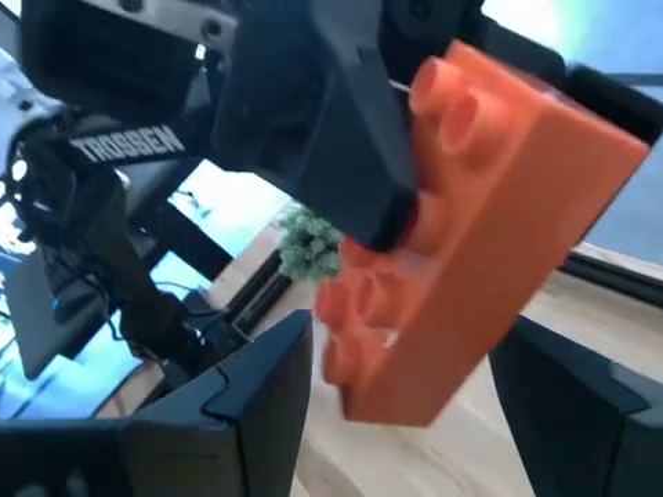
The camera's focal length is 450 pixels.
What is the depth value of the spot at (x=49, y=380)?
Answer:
288.6 cm
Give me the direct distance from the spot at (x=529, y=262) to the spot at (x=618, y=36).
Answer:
245.4 cm
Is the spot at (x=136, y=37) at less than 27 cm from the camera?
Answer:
yes
